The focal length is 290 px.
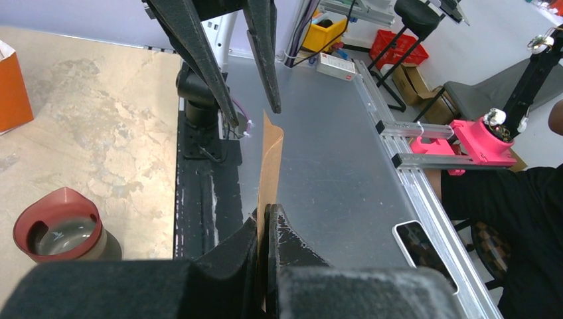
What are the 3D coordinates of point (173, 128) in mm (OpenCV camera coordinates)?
(-227, -68, 577)

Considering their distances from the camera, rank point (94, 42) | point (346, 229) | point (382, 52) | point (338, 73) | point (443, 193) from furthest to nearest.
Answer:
point (382, 52) > point (443, 193) > point (338, 73) > point (94, 42) > point (346, 229)

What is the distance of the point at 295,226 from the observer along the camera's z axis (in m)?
0.521

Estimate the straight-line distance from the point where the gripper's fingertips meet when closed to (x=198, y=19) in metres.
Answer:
0.101

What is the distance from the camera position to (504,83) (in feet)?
6.674

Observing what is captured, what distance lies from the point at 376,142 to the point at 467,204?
41.9cm

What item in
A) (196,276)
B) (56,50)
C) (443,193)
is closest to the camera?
(196,276)

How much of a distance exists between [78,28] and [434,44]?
2.873 metres

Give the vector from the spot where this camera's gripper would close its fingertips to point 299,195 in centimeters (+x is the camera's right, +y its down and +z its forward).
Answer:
(3.4, 4.0, 41.8)

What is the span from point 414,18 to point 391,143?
142.9 cm

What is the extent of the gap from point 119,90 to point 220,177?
29.0cm

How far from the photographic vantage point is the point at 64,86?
1.817ft

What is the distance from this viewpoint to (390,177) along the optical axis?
68.0 cm

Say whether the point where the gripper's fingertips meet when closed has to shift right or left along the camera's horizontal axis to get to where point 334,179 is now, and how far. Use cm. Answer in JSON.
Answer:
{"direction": "right", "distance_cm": 11.4}

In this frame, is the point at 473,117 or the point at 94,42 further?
the point at 473,117

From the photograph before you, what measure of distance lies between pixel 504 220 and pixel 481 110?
1.423 m

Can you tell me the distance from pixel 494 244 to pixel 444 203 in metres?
0.178

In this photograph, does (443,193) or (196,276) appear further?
(443,193)

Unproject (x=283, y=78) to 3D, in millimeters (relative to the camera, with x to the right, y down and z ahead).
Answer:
(-5, -229, 783)

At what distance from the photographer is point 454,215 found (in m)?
0.942

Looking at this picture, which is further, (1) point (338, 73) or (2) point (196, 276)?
(1) point (338, 73)

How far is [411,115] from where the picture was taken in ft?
7.921

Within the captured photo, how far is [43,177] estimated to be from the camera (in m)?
0.441

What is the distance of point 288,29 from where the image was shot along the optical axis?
76.4cm

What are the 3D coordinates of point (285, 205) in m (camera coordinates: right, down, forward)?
(0.000, 0.081, 0.543)

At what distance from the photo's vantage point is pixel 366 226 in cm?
57.1

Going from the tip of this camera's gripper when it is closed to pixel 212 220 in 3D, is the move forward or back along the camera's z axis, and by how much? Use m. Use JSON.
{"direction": "forward", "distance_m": 0.332}
